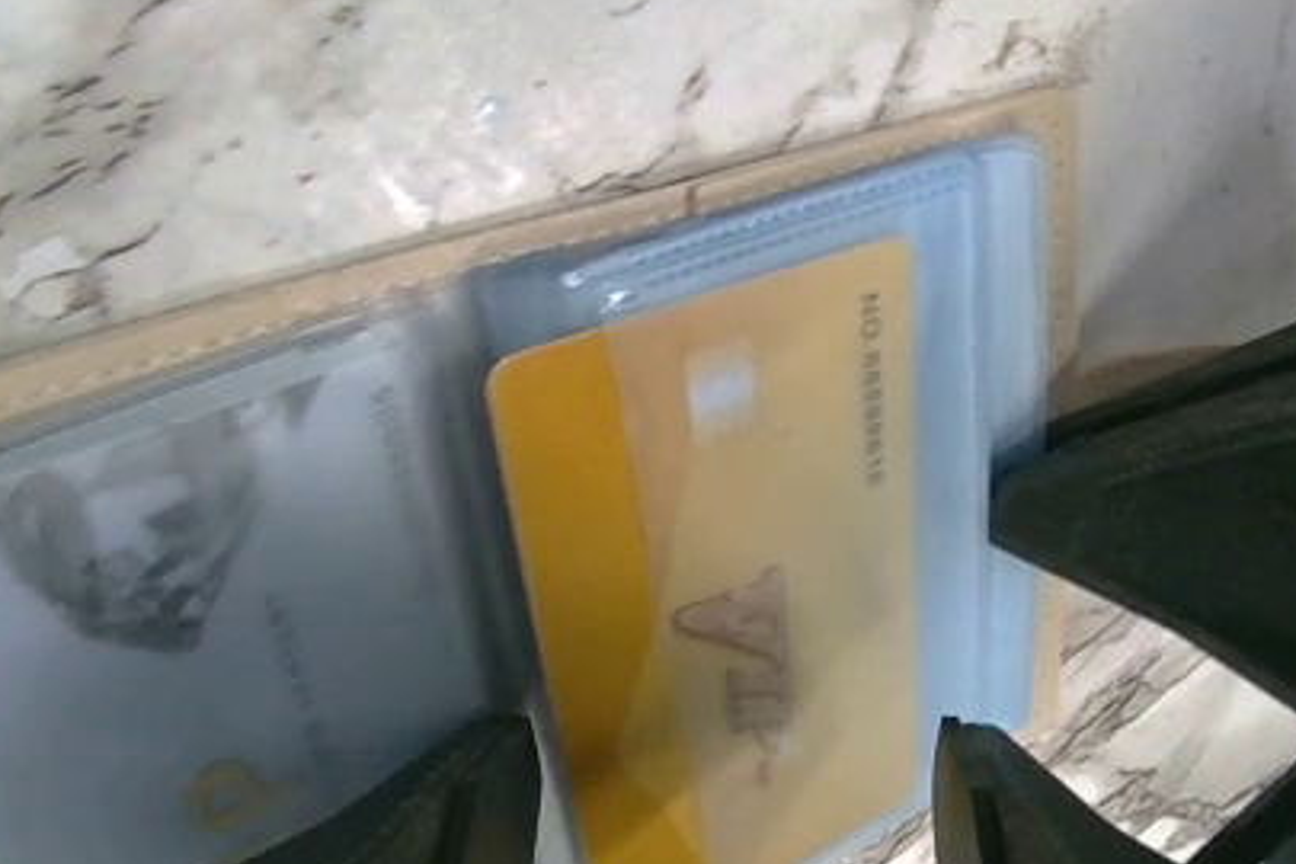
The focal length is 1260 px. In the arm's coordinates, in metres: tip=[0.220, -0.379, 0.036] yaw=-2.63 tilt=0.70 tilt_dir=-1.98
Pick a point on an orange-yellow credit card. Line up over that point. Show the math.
Orange-yellow credit card: pixel (715, 577)
Going straight down, the gripper lands at: (700, 722)
Gap right in the image ≈ 0.003 m
Gap up in the image ≈ 0.019 m
Image right, in the arm's axes = (cos(yaw), sin(yaw)) = (cos(-2.63), sin(-2.63)) = (-0.872, -0.490)
Image up, in the arm's axes = (-sin(yaw), cos(yaw)) = (0.490, -0.872)
Move = gap right * image right + gap up * image up = 0.003 * (-0.872, -0.490) + 0.019 * (0.490, -0.872) = (0.007, -0.018) m
Target = tip + move = (0.220, -0.379) + (0.007, -0.018) = (0.227, -0.397) m
Length of the move = sqrt(0.007^2 + (-0.018)^2) = 0.019 m
Lined up to begin with (within 0.02 m)? 0.019 < 0.02, so yes
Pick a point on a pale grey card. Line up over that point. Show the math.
Pale grey card: pixel (139, 641)
Going straight down, the gripper lands at: (700, 722)
Gap right in the image ≈ -0.057 m
Gap up in the image ≈ 0.023 m
Image right, in the arm's axes = (cos(yaw), sin(yaw)) = (cos(-2.63), sin(-2.63)) = (-0.872, -0.490)
Image up, in the arm's axes = (-sin(yaw), cos(yaw)) = (0.490, -0.872)
Move = gap right * image right + gap up * image up = -0.057 * (-0.872, -0.490) + 0.023 * (0.490, -0.872) = (0.061, 0.008) m
Target = tip + move = (0.220, -0.379) + (0.061, 0.008) = (0.281, -0.371) m
Length of the move = sqrt(0.061^2 + 0.008^2) = 0.062 m
Lined up to begin with (within 0.02 m)? 0.062 >= 0.02, so no
